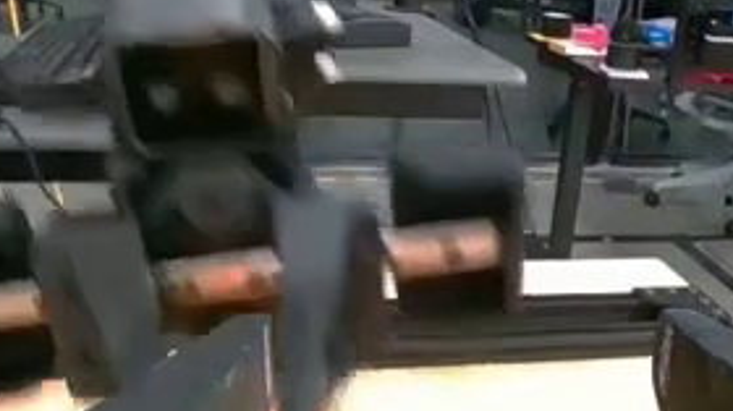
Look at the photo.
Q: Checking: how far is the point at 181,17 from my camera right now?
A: ~8.5 inches
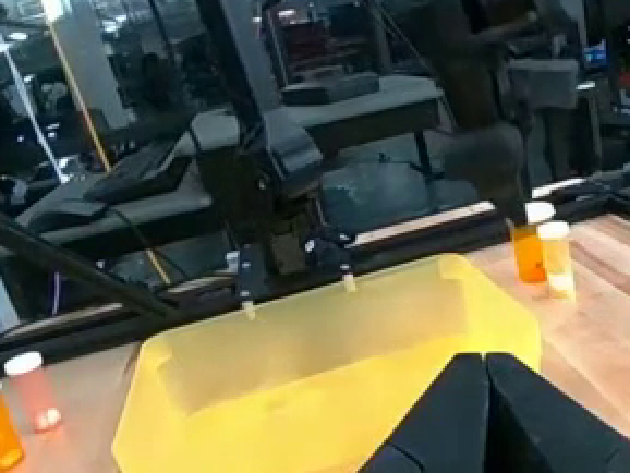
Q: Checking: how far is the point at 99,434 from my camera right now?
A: ~21.9 inches
